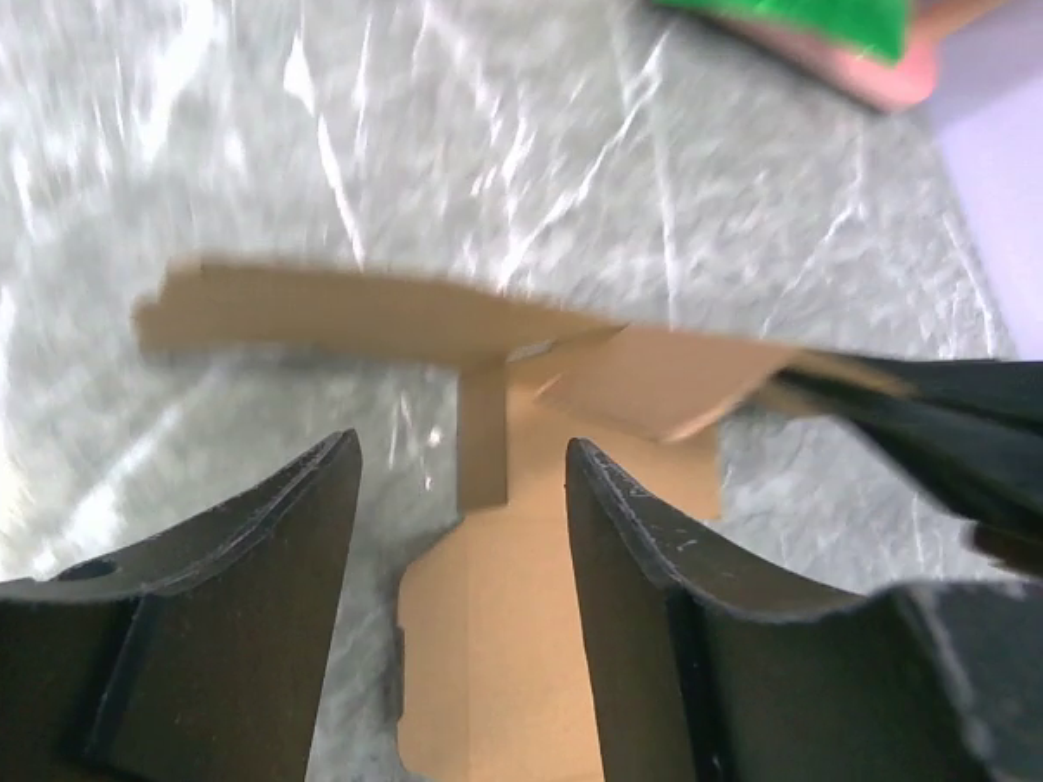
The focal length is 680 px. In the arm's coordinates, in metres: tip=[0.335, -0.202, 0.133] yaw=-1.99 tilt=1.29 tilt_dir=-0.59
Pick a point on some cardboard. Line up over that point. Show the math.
Cardboard: pixel (499, 703)
Going straight down, the gripper lands at: (307, 515)
Gap right in the image: about 0.084 m
Gap up in the image: about -0.065 m
Image right, in the arm's axes = (cos(yaw), sin(yaw)) = (cos(-1.99), sin(-1.99)) = (-0.407, -0.913)
Image up, in the arm's axes = (-sin(yaw), cos(yaw)) = (0.913, -0.407)
Move = gap right * image right + gap up * image up = 0.084 * (-0.407, -0.913) + (-0.065) * (0.913, -0.407) = (-0.094, -0.050) m
Goal = tip + move = (0.335, -0.202) + (-0.094, -0.050) = (0.241, -0.252) m
Distance to move = sqrt((-0.094)^2 + (-0.050)^2) = 0.106 m
Already lined up (within 0.02 m)? 0.106 >= 0.02, so no
